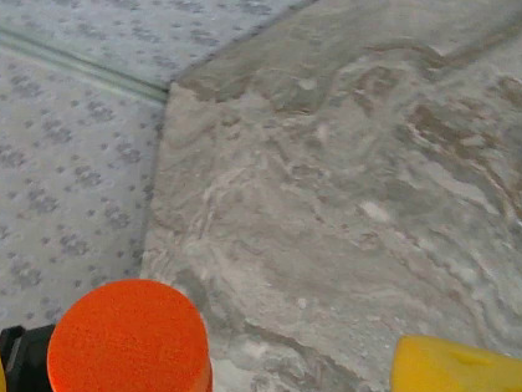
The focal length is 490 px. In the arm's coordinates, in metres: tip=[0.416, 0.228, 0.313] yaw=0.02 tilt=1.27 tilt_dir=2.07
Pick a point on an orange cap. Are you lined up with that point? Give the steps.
Orange cap: at (128, 359)
Where the gripper would land if lowered straight down: right of the picture
Error right in the picture ≈ -0.059 m
Error up in the picture ≈ 0.013 m
Picture right, in the arm's axes = (cos(yaw), sin(yaw)) = (cos(0.02), sin(0.02)) = (1.000, 0.020)
Picture up, in the arm's axes = (-sin(yaw), cos(yaw)) = (-0.020, 1.000)
Move = error right × picture right + error up × picture up = -0.059 × (1.000, 0.020) + 0.013 × (-0.020, 1.000) = (-0.059, 0.012) m
New position = tip + move = (0.416, 0.228) + (-0.059, 0.012) = (0.357, 0.240) m
Length of the move = √((-0.059)² + 0.012²) = 0.060 m
Lined up (within 0.02 m)? 0.060 ≥ 0.02, so no
